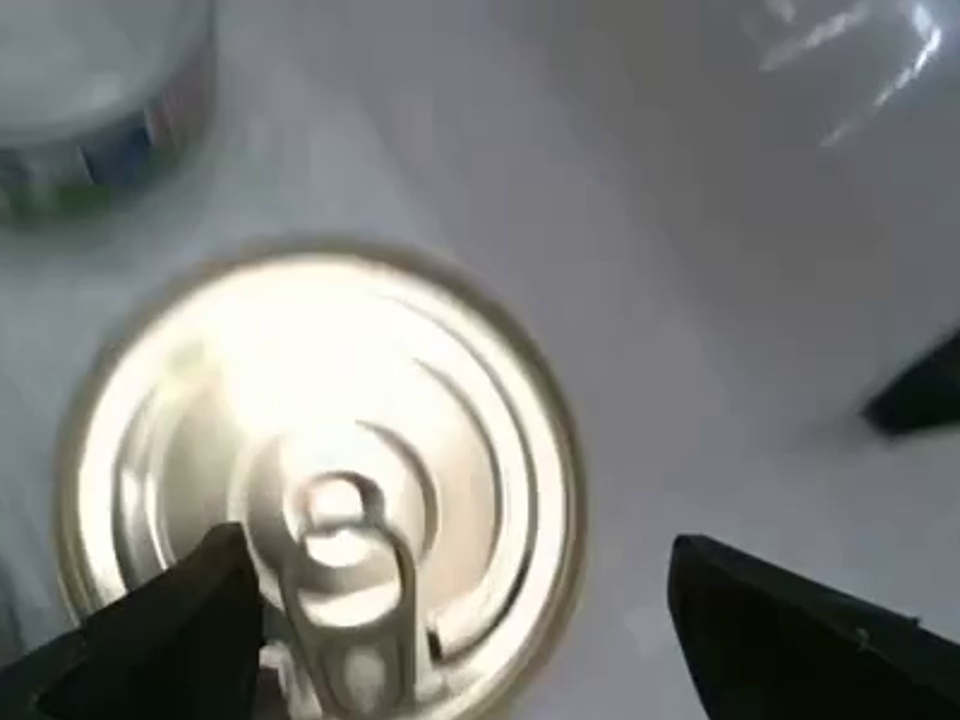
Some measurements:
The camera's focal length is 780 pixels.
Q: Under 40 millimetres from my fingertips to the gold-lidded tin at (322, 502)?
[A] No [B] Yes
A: [B] Yes
